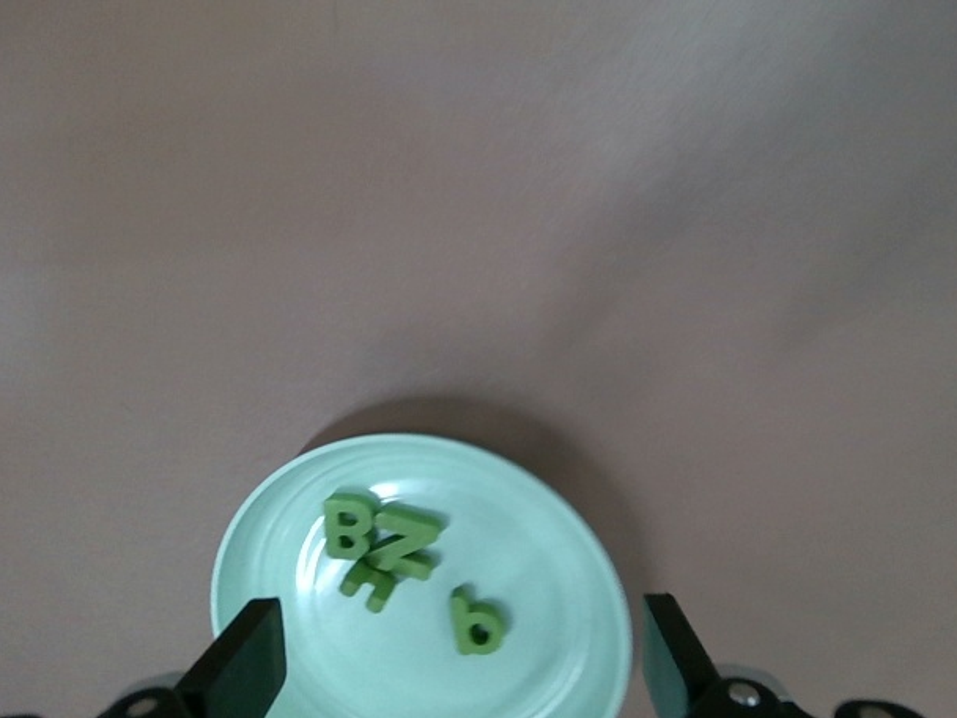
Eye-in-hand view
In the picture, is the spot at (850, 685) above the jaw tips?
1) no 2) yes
1)
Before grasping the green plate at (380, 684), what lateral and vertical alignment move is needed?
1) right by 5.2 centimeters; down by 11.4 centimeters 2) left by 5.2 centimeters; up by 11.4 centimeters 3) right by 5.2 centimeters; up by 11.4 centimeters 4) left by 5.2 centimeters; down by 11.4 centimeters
4)
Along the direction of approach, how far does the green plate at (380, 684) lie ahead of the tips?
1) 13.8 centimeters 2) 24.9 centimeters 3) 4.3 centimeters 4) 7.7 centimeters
1)
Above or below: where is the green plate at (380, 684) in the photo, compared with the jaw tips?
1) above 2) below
2)
